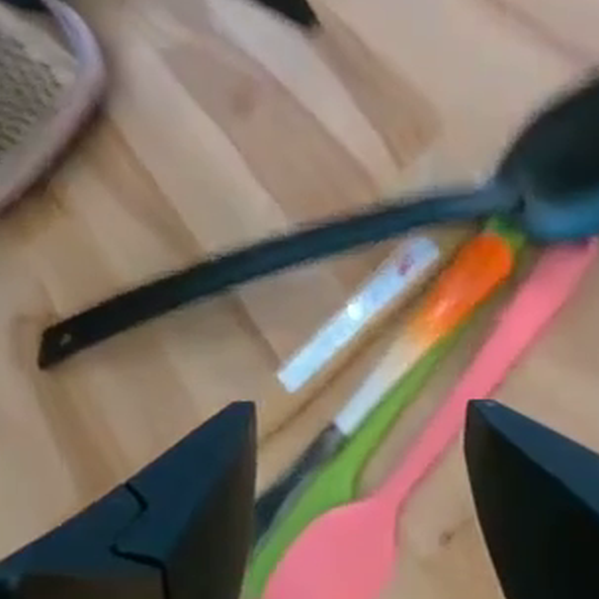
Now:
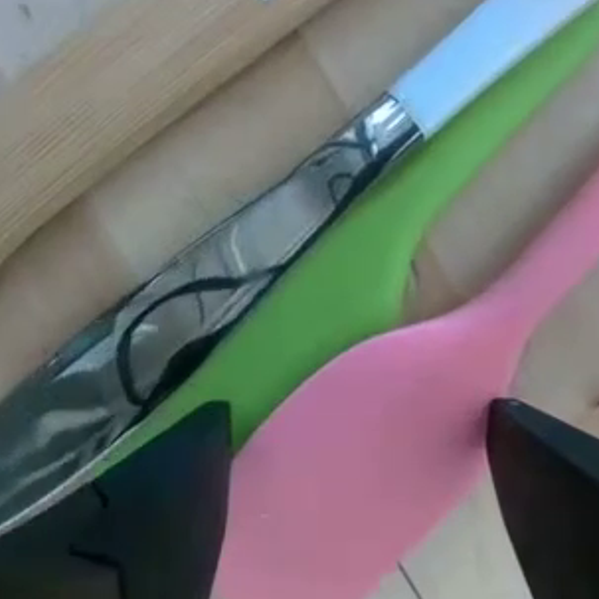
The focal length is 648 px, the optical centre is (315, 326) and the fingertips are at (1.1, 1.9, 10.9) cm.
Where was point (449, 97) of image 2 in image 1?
[363, 417]
